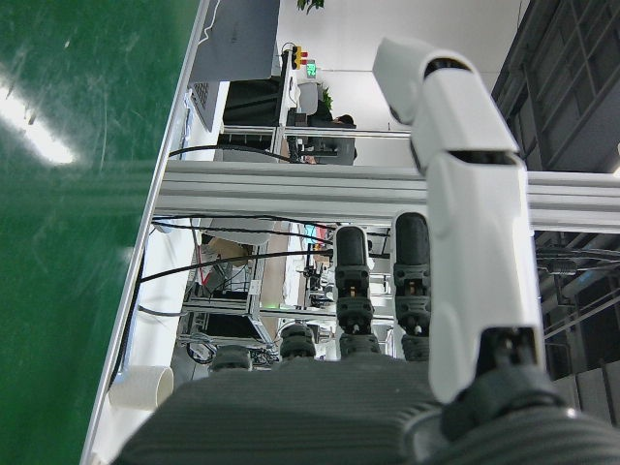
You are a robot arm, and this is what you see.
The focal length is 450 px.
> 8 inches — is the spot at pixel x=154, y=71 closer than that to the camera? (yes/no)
no
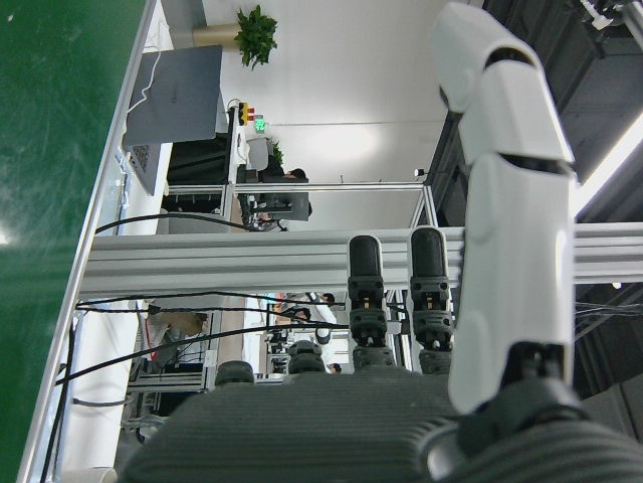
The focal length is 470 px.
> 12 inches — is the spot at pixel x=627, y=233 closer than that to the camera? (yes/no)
no
